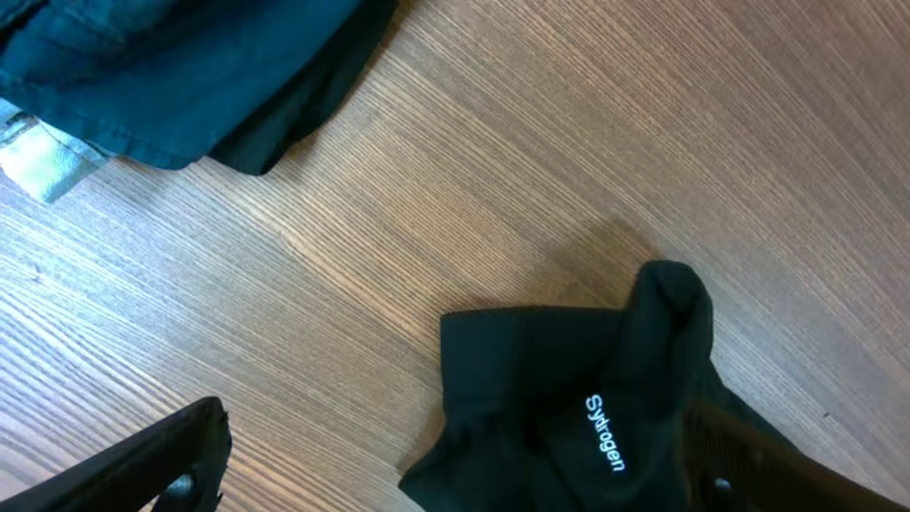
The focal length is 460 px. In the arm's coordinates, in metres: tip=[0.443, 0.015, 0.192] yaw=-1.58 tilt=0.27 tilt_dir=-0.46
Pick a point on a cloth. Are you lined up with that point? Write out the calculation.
Cloth: at (573, 383)
Going straight down, the gripper lands at: (416, 241)
Gap right in the image ~ 0.102 m
Gap up in the image ~ -0.093 m
Image right, in the arm's axes = (cos(yaw), sin(yaw)) = (cos(-1.58), sin(-1.58)) = (-0.009, -1.000)
Image up, in the arm's axes = (-sin(yaw), cos(yaw)) = (1.000, -0.009)
Move = gap right * image right + gap up * image up = 0.102 * (-0.009, -1.000) + (-0.093) * (1.000, -0.009) = (-0.094, -0.101) m
New position = tip + move = (0.443, 0.015) + (-0.094, -0.101) = (0.349, -0.086) m
Length of the move = sqrt((-0.094)**2 + (-0.101)**2) = 0.138 m
Lined up (within 0.02 m)? 0.138 >= 0.02, so no
